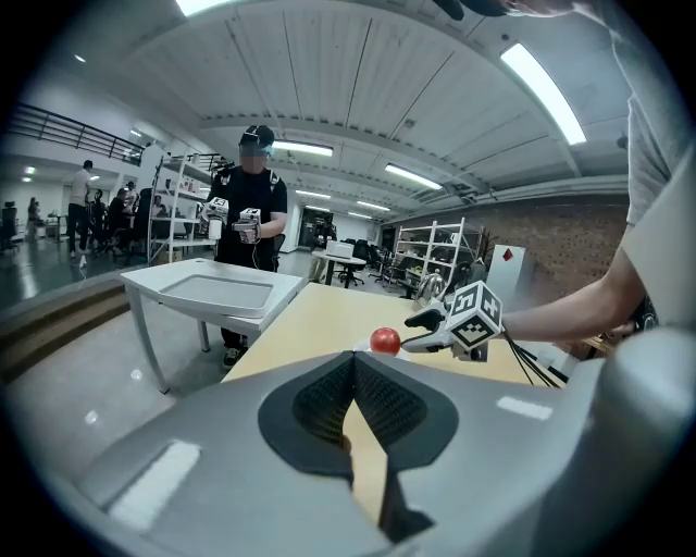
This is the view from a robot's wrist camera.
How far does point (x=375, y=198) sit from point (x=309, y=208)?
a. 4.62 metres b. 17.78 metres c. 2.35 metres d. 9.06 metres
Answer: c
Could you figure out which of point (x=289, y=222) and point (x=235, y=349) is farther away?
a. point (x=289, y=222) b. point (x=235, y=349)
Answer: a
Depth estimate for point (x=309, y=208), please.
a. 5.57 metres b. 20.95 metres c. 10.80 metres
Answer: a
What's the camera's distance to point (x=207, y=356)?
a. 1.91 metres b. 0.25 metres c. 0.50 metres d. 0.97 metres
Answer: d
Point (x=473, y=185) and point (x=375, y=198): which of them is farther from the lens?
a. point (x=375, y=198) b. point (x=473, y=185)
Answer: a
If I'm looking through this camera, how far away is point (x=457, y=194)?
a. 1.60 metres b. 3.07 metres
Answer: b
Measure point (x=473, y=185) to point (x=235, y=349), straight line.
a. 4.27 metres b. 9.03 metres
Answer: a
